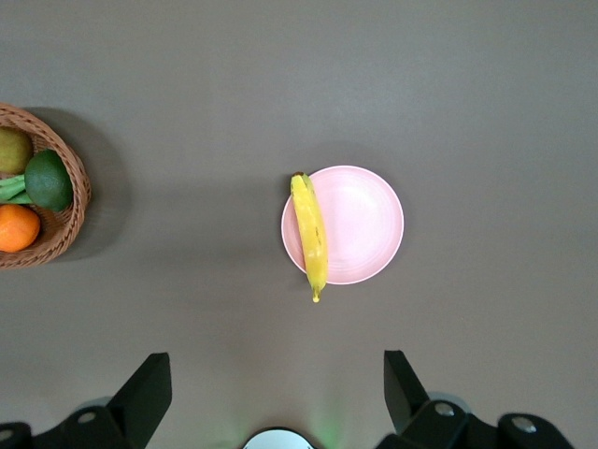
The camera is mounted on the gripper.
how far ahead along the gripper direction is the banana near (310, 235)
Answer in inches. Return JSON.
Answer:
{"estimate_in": 15.3}
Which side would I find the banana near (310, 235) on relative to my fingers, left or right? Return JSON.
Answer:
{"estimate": "right"}
